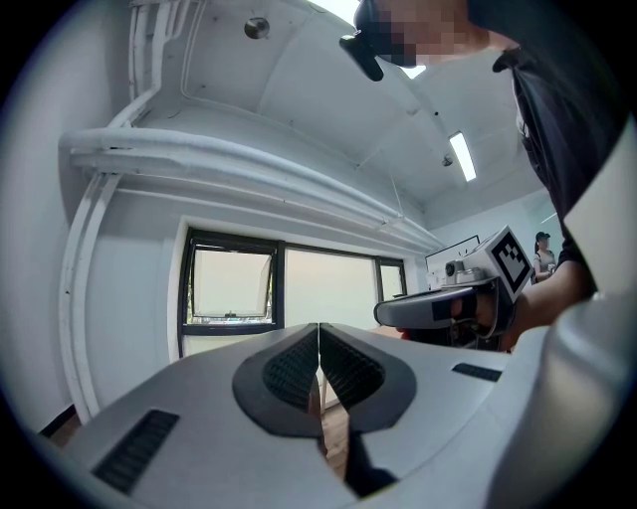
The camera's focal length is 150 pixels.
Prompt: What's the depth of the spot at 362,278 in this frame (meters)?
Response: about 2.327 meters

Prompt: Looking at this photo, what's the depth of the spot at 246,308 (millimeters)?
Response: about 1555 millimeters

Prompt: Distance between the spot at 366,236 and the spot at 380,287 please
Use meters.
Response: about 0.958 meters

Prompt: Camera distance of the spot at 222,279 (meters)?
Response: about 1.430 meters

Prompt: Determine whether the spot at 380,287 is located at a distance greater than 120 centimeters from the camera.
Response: yes

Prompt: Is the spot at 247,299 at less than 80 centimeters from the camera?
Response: no

